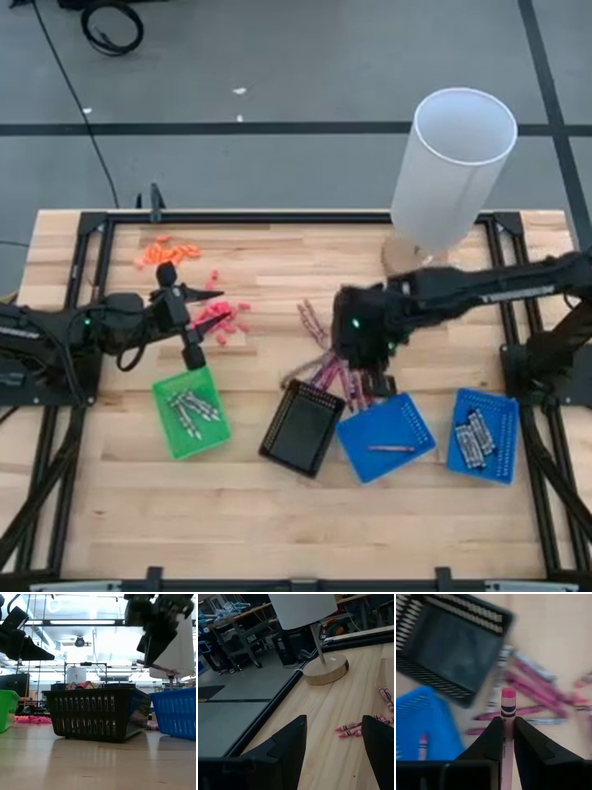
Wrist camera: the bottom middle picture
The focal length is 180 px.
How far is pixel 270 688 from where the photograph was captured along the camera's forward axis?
2.702 metres

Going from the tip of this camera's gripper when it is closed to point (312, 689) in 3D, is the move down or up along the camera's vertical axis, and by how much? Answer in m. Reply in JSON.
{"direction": "up", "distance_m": 0.027}

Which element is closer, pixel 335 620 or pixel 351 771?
pixel 351 771

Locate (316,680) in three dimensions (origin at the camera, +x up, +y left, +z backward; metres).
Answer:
(0.033, -0.058, -0.500)

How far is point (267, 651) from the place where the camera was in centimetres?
464.6

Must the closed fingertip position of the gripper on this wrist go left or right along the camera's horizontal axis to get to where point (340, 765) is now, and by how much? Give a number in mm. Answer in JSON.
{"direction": "right", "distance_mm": 45}

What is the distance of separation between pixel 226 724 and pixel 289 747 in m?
2.411

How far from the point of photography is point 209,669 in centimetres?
518.2

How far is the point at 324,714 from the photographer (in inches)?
15.20

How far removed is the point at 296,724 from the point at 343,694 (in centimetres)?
35.0

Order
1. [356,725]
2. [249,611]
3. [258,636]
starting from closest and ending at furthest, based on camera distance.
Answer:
[356,725]
[249,611]
[258,636]

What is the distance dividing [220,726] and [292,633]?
1.786 metres

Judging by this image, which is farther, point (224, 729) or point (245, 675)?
point (245, 675)

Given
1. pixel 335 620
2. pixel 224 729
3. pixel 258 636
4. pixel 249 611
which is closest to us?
pixel 224 729

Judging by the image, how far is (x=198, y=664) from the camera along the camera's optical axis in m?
5.123

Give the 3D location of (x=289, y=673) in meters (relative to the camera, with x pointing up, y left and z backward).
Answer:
(0.307, 0.101, -2.939)

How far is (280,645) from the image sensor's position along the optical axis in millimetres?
3178

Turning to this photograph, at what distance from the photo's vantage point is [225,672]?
14.447 feet

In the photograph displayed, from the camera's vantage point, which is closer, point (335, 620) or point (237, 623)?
point (335, 620)

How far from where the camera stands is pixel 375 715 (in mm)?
322

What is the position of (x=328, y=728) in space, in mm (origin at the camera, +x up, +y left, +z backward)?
(-73, -65, -344)

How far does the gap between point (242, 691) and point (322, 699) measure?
273.3 centimetres

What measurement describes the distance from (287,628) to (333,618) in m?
2.524

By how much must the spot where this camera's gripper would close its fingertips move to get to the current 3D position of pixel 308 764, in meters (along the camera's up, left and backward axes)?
(-0.101, 0.004, -0.186)

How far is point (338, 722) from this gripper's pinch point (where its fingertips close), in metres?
0.252

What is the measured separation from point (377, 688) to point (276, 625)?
3574 mm

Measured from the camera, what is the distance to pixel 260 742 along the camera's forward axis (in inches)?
15.30
